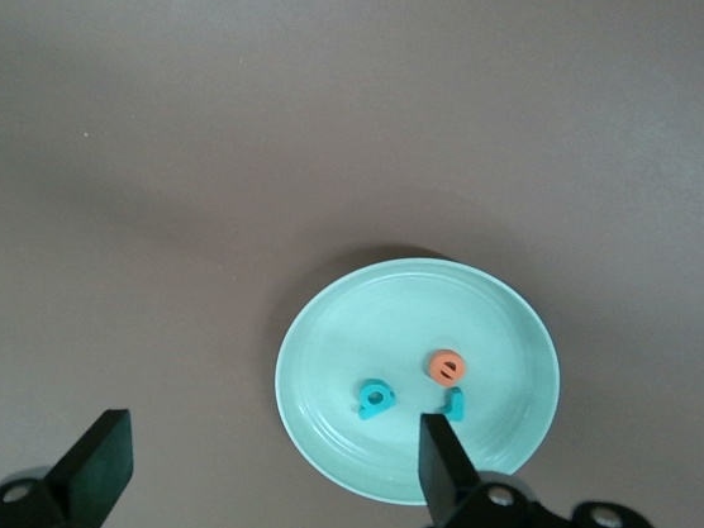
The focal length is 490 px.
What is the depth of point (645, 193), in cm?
31.9
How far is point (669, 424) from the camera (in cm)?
36.0
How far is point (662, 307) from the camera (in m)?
0.338
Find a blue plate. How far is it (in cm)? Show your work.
Location: (375, 326)
Opposite edges: (283, 424), (547, 332)
Size in the image = √((547 - 283)² + (424 - 332)²) = 280 px
Actual size ≈ 19.7 cm
Distance = focal length × actual size / size in the image = 490 × 19.7 / 280 = 34.5 cm
